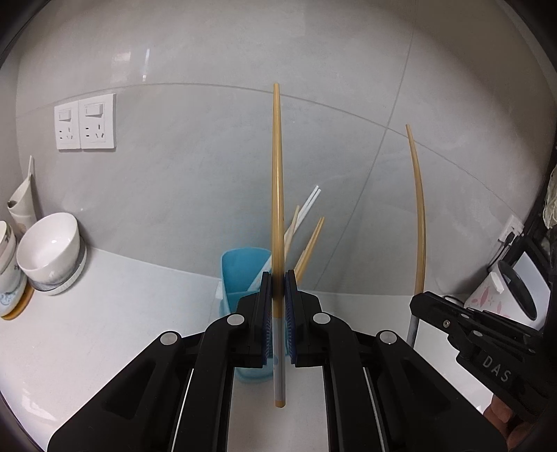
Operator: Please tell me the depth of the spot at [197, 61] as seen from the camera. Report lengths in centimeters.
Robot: about 18.8 cm
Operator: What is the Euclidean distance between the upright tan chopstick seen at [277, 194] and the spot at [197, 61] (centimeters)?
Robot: about 21.5 cm
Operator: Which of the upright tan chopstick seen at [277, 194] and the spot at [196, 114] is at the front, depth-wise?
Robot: the upright tan chopstick seen at [277, 194]
